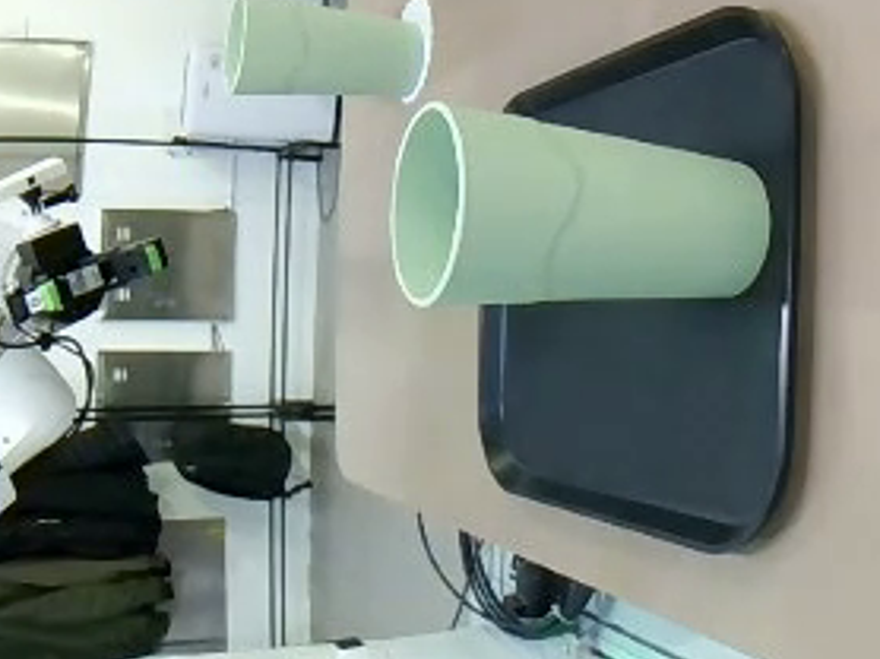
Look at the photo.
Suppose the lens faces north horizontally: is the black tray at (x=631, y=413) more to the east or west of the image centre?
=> east
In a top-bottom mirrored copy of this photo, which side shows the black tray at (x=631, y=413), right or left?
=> right
